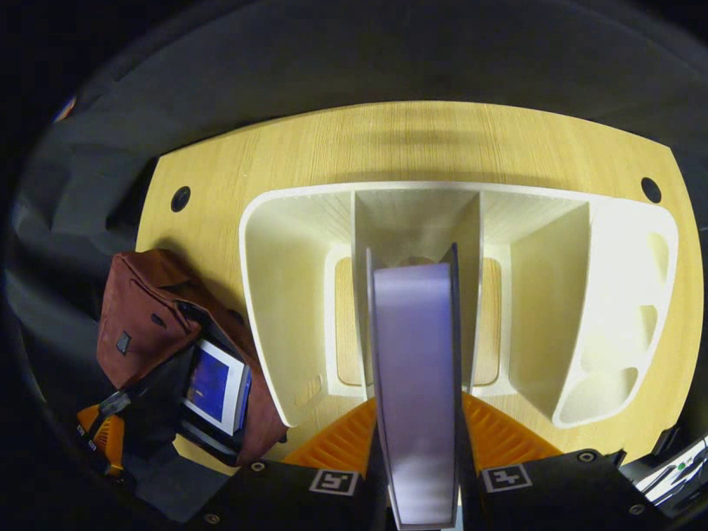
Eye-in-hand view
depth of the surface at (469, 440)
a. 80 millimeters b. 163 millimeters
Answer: a
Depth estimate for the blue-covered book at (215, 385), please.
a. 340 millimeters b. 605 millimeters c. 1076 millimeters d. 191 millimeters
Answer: a
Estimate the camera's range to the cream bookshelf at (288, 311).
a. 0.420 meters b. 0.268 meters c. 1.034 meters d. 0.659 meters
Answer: b
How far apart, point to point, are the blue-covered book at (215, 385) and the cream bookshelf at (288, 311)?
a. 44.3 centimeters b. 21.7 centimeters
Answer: b
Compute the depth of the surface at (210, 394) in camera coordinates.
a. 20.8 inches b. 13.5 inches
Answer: b
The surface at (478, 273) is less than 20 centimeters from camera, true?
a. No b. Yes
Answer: b
